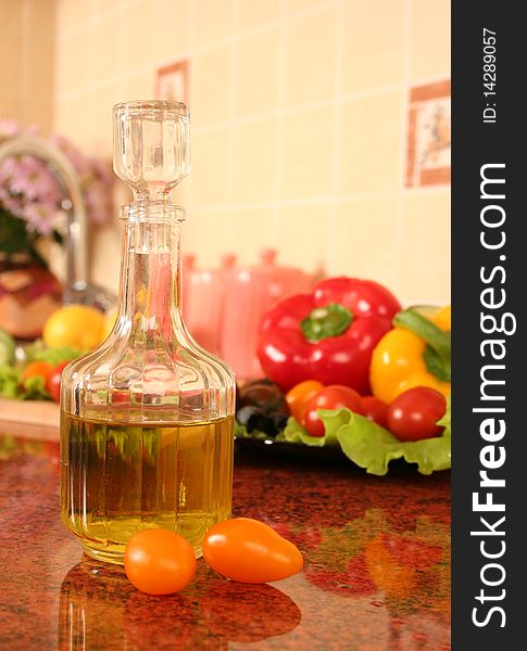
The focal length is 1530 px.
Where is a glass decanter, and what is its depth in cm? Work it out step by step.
Location: (146, 371)
Endpoints: (120, 560), (155, 101)
Size in the image = √((155 − 120)² + (560 − 101)²) = 460 px
Physical size ≈ 20.6 cm
Depth = focal length × physical size ÷ size in the image = 1530 × 20.6 ÷ 460 = 68.5 cm
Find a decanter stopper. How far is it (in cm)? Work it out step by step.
Location: (151, 147)
Endpoints: (151, 100), (153, 201)
Size in the image = √((153 − 151)² + (201 − 100)²) = 101 px
Physical size ≈ 4.5 cm
Depth = focal length × physical size ÷ size in the image = 1530 × 4.5 ÷ 101 = 68.2 cm
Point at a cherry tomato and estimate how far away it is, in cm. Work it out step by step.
Location: (250, 551)
Endpoints: (203, 540), (302, 564)
Size in the image = √((302 − 203)² + (564 − 540)²) = 102 px
Physical size ≈ 4.4 cm
Depth = focal length × physical size ÷ size in the image = 1530 × 4.4 ÷ 102 = 66.0 cm
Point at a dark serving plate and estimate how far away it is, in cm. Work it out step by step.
Location: (292, 451)
Endpoints: (236, 444), (358, 467)
Size in the image = √((358 − 236)² + (467 − 444)²) = 124 px
Physical size ≈ 7.3 cm
Depth = focal length × physical size ÷ size in the image = 1530 × 7.3 ÷ 124 = 90.1 cm
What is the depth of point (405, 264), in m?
1.231
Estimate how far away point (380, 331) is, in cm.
108.1
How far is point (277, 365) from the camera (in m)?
1.107
